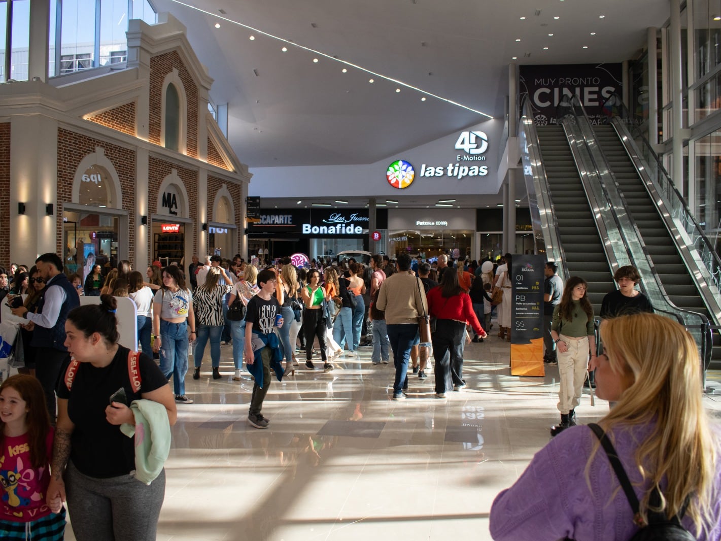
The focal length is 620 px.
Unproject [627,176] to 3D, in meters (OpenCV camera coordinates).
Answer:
(6.04, -2.12, 14.13)

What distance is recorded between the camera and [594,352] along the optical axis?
5.70 meters

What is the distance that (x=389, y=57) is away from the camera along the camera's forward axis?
18.8 metres

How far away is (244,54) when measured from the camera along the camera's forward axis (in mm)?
19699

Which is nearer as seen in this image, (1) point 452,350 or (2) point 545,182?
(1) point 452,350

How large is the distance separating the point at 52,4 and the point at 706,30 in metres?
16.3

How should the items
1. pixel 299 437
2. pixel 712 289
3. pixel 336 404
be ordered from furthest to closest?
1. pixel 712 289
2. pixel 336 404
3. pixel 299 437

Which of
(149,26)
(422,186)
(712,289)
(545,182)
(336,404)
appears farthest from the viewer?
(422,186)

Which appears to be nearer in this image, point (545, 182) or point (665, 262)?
point (665, 262)

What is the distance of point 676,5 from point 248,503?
15.0 m

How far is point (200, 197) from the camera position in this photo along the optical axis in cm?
1897

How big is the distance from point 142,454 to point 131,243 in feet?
46.1

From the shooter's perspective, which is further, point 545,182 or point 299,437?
point 545,182

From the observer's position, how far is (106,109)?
569 inches

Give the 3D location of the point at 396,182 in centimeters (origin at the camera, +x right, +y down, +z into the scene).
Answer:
(154, -381, 2713)

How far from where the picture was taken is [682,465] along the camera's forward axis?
1.28 m

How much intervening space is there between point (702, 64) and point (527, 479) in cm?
1391

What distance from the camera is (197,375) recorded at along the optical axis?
8356mm

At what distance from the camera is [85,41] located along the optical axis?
59.0 ft

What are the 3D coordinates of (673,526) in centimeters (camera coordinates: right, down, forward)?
(63, 51, 125)

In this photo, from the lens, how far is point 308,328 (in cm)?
943

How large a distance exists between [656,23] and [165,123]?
1342cm

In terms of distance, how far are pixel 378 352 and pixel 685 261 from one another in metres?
5.65
